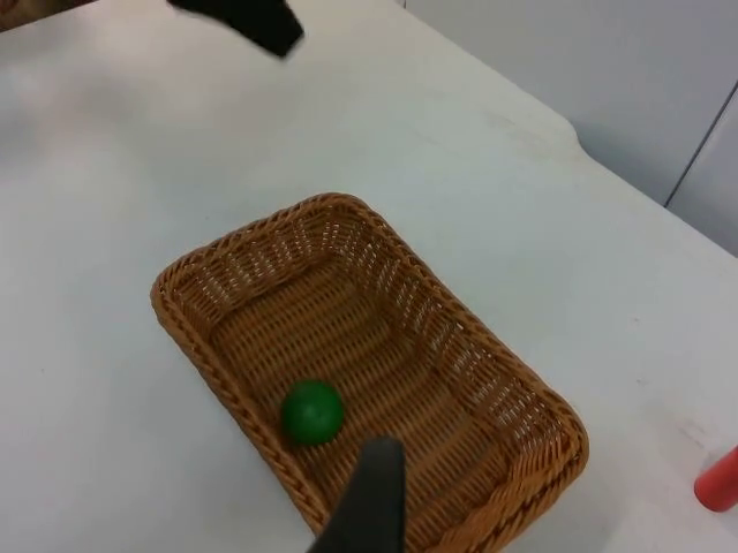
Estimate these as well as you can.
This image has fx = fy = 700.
What's the camera depth reading for the ball at <310, 411> (millimeters)?
Answer:
483 mm
The red cylinder at <717, 479> is how far from the camera (millimeters)?
Answer:
496 mm
Quick check: how far is the basket at <496, 380> from the red cylinder at <717, 479> (millimeters)?
Answer:
166 mm
Is the basket at <496, 380> nearer than 990 mm to the camera or not? True or false?
Answer:
True
